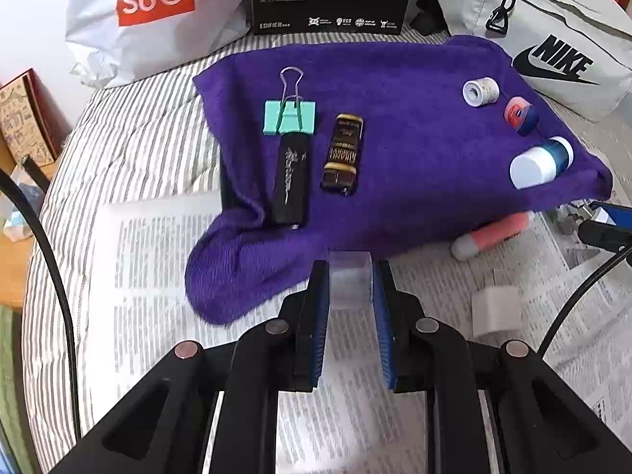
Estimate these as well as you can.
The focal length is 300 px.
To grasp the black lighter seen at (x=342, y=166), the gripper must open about 23mm.
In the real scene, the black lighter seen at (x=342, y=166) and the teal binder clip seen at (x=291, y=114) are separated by 65mm, point to point.
